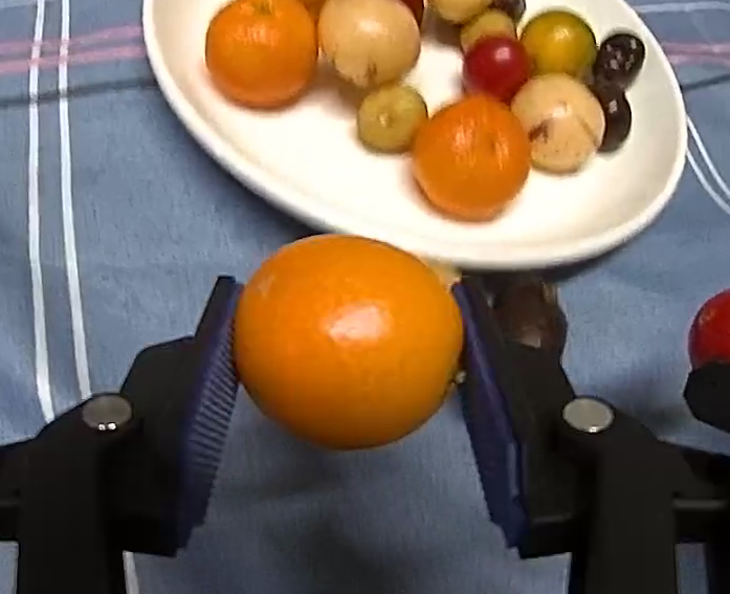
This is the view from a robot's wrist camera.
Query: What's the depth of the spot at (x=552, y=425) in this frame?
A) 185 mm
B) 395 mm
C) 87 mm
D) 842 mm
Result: C
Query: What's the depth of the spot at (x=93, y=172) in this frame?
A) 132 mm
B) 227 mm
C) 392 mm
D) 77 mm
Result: B
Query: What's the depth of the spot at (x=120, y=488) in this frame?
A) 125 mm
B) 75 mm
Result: B
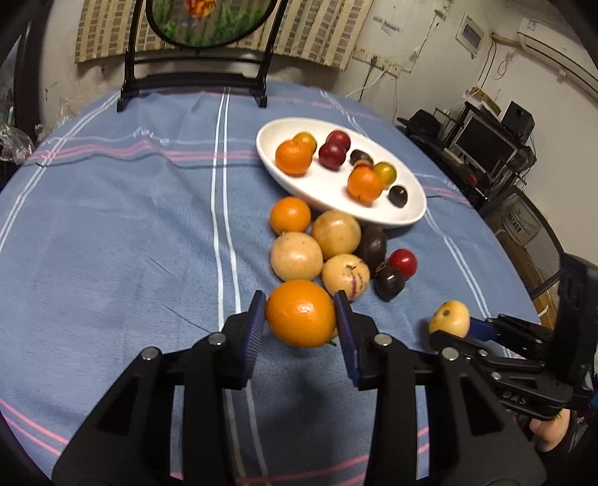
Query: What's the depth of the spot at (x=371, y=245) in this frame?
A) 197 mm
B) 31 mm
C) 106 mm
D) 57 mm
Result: A
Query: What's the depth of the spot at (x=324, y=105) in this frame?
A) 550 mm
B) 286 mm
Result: A
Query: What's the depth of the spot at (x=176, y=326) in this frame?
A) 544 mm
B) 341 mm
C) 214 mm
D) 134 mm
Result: D
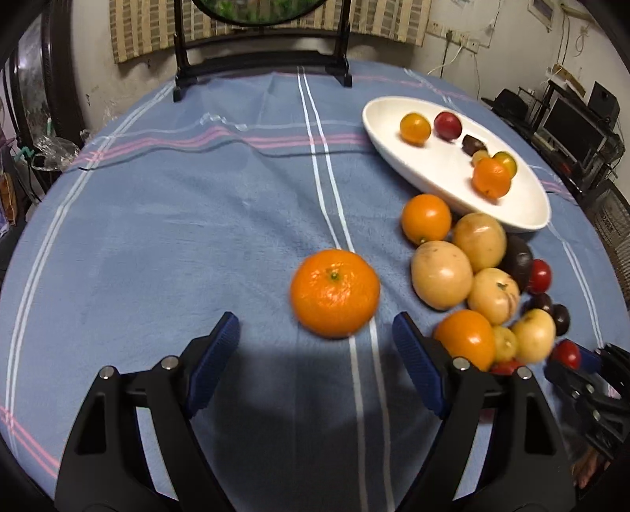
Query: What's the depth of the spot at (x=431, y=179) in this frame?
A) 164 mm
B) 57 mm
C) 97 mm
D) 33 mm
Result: A
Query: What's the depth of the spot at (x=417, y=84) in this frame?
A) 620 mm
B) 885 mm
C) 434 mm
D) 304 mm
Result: C
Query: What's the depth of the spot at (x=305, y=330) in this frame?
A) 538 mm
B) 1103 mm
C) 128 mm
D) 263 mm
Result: C
